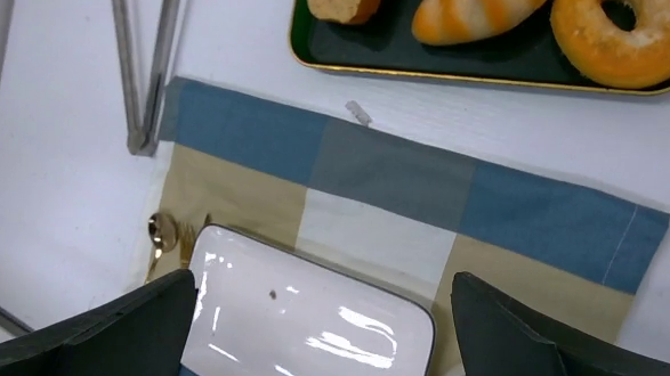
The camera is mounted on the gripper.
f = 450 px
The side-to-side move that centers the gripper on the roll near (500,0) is 11.7 centimeters to the right.
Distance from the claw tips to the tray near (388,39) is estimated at 30.8 centimeters.
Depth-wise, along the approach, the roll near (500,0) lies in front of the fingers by 23.9 centimeters.
